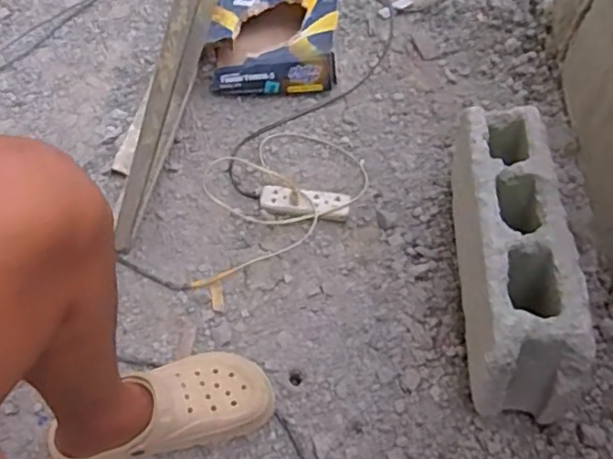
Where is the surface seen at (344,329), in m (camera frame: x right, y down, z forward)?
(0.052, 0.145, 0.906)

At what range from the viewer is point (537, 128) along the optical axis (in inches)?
33.81

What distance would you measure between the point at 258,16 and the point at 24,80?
517 mm

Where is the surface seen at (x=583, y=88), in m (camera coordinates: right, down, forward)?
(0.469, -0.245, 1.123)

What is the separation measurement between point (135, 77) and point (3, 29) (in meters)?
0.374

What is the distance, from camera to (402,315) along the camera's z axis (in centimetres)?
92.6

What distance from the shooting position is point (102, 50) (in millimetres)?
1301

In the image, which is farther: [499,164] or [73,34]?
[73,34]

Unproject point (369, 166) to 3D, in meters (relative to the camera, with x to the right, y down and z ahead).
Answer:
(0.108, -0.113, 1.116)

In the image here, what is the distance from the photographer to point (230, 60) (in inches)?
49.03

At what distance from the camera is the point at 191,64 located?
1.182 metres

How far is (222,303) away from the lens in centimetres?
93.1

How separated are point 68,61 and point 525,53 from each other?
0.963 m

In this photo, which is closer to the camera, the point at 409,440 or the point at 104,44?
the point at 409,440

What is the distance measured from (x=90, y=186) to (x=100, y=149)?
748 millimetres

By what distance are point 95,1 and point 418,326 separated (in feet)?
3.512

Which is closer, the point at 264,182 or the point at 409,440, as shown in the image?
the point at 409,440

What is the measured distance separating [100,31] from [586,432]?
3.944 feet

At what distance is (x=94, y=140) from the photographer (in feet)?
3.679

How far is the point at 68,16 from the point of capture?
1353 millimetres

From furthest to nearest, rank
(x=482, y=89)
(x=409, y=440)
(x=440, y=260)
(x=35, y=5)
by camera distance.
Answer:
(x=35, y=5)
(x=482, y=89)
(x=440, y=260)
(x=409, y=440)

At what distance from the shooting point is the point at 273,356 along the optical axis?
0.879 metres

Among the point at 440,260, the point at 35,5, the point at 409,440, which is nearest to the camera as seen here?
the point at 409,440
